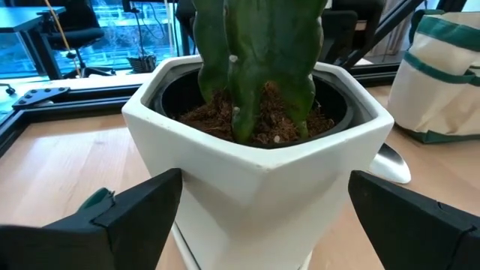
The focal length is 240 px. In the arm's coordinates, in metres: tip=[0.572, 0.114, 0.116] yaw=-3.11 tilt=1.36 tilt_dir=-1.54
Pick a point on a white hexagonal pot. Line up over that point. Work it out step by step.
White hexagonal pot: pixel (264, 196)
Where the gripper would land: below the picture
Gap right in the picture ≈ -0.002 m
Gap up in the picture ≈ -0.018 m (measured in the arm's xy plane; from this camera angle, the point appears above the landing spot)
Picture right, in the arm's axes = (cos(yaw), sin(yaw)) = (cos(-3.11), sin(-3.11)) = (-1.000, -0.032)
Picture up, in the arm's axes = (-sin(yaw), cos(yaw)) = (0.032, -1.000)
Move = gap right · picture right + gap up · picture up = -0.002 · (-1.000, -0.032) + (-0.018) · (0.032, -1.000) = (0.001, 0.018) m
Goal = tip + move = (0.572, 0.114) + (0.001, 0.018) = (0.573, 0.132) m
Distance to move = √(0.001² + 0.018²) = 0.018 m
Lined up already (within 0.02 m)? 0.018 < 0.02, so yes
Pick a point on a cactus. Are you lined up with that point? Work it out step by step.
Cactus: pixel (272, 31)
Where the gripper would land: below the picture
Gap right in the picture ≈ 0.003 m
Gap up in the picture ≈ 0.020 m
Picture right, in the arm's axes = (cos(yaw), sin(yaw)) = (cos(-3.11), sin(-3.11)) = (-1.000, -0.032)
Picture up, in the arm's axes = (-sin(yaw), cos(yaw)) = (0.032, -1.000)
Move = gap right · picture right + gap up · picture up = 0.003 · (-1.000, -0.032) + 0.020 · (0.032, -1.000) = (-0.002, -0.020) m
Goal = tip + move = (0.572, 0.114) + (-0.002, -0.020) = (0.570, 0.094) m
Distance to move = √((-0.002)² + (-0.020)²) = 0.02010 m
Lined up (within 0.02 m)? 0.02010 ≥ 0.02, so no
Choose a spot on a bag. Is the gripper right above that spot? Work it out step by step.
Bag: pixel (433, 98)
Where the gripper would land: below the picture
Gap right in the picture ≈ 0.219 m
Gap up in the picture ≈ 0.188 m
Picture right, in the arm's axes = (cos(yaw), sin(yaw)) = (cos(-3.11), sin(-3.11)) = (-1.000, -0.032)
Picture up, in the arm's axes = (-sin(yaw), cos(yaw)) = (0.032, -1.000)
Move = gap right · picture right + gap up · picture up = 0.219 · (-1.000, -0.032) + 0.188 · (0.032, -1.000) = (-0.213, -0.195) m
Goal = tip + move = (0.572, 0.114) + (-0.213, -0.195) = (0.359, -0.081) m
Distance to move = √((-0.213)² + (-0.195)²) = 0.289 m
Lined up (within 0.02 m)? 0.289 ≥ 0.02, so no
